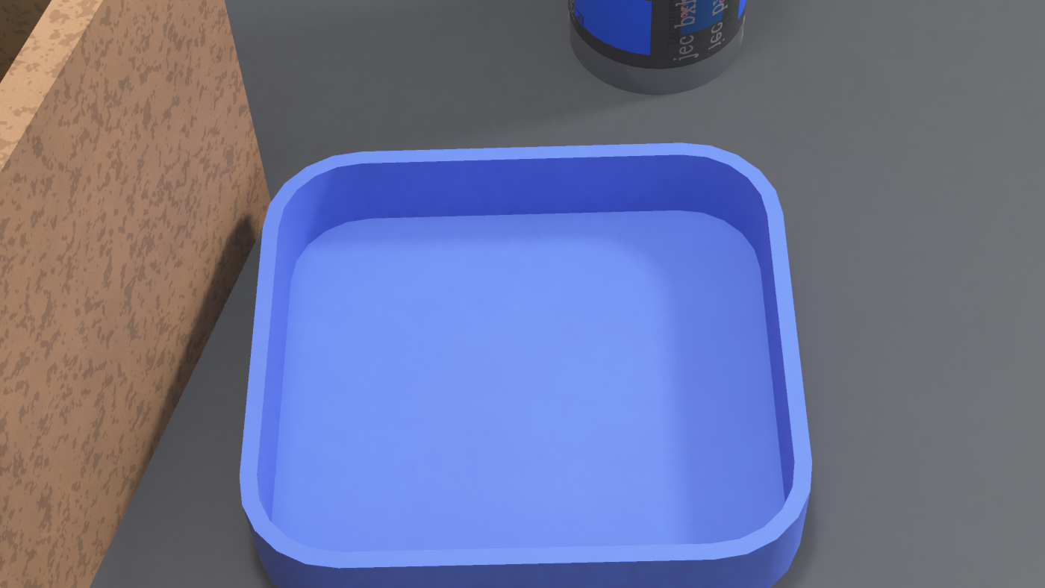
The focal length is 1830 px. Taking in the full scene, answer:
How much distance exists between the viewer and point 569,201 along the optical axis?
2.189 ft

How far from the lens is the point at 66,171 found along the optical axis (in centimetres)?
51.2

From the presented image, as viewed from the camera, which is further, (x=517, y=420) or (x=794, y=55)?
(x=794, y=55)

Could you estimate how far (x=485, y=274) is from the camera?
2.158 feet

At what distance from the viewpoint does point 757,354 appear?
63.4 cm

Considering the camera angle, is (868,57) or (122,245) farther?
(868,57)

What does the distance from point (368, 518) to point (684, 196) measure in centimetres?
16.8

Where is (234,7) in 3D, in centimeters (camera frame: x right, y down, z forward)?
(-11.7, -11.7, 74.4)

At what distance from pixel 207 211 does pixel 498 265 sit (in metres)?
0.108

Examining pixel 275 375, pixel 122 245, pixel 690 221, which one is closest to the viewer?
pixel 122 245

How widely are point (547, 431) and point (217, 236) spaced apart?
0.134 meters

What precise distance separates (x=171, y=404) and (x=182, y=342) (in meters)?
0.022

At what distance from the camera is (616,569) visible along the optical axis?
0.558 m

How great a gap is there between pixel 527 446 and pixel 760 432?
0.079 m

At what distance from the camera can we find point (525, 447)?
2.018 ft

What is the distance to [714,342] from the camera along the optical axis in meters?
0.638

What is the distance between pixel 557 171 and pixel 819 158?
106 mm

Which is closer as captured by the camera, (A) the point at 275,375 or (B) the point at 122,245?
(B) the point at 122,245

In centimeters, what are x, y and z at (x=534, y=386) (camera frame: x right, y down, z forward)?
(0.4, 3.2, 62.9)

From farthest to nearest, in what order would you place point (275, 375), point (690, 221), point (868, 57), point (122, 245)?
1. point (868, 57)
2. point (690, 221)
3. point (275, 375)
4. point (122, 245)

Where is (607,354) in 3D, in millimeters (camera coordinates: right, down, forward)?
(30, 21, 636)

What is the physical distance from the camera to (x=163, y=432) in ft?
2.054

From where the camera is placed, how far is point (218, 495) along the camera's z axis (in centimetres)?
61.2
